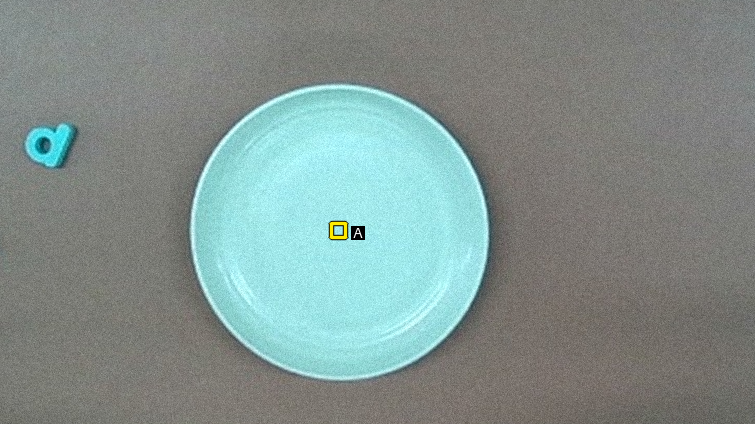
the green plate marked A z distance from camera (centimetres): 55.9
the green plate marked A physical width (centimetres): 19.9
